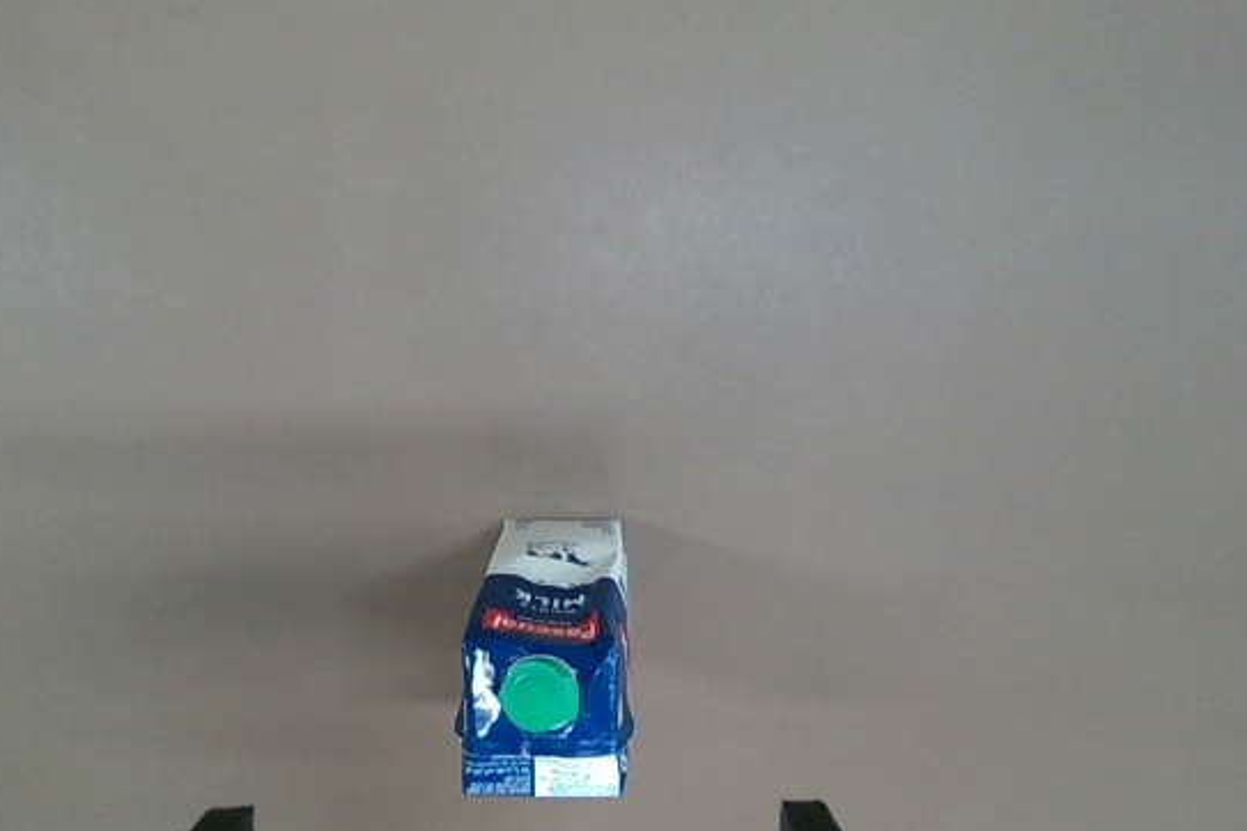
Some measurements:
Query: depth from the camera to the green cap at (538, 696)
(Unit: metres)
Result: ~0.378 m
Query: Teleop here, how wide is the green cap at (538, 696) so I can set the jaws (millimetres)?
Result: ~33 mm
